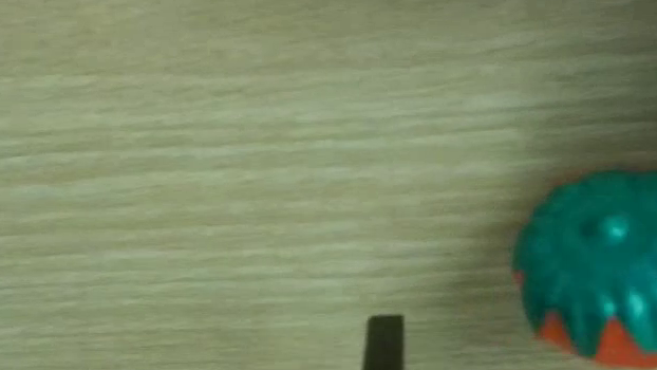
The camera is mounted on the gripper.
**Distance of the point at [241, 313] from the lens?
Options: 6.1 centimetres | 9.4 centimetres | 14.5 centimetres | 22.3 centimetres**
22.3 centimetres

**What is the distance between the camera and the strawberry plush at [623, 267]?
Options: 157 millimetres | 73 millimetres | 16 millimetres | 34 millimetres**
157 millimetres

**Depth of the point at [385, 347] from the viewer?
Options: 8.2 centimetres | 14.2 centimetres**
14.2 centimetres

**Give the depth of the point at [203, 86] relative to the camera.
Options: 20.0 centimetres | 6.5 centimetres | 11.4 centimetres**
20.0 centimetres

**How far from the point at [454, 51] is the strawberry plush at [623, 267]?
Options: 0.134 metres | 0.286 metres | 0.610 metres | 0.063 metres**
0.063 metres

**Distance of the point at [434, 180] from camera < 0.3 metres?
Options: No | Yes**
Yes

